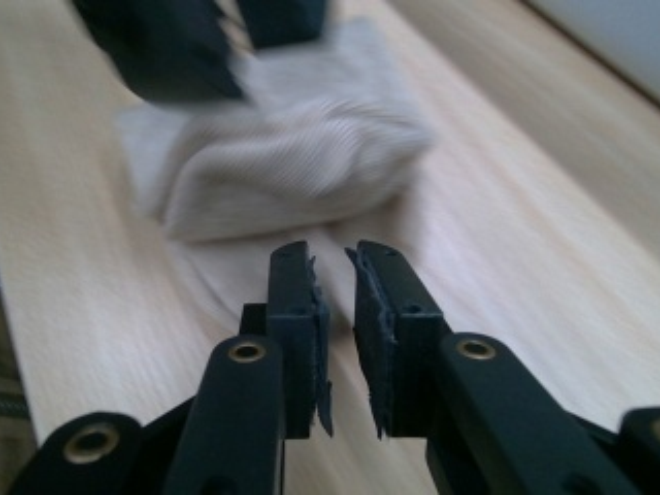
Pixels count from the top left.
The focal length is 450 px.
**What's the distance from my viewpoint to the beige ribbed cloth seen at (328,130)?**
roughly 109 mm

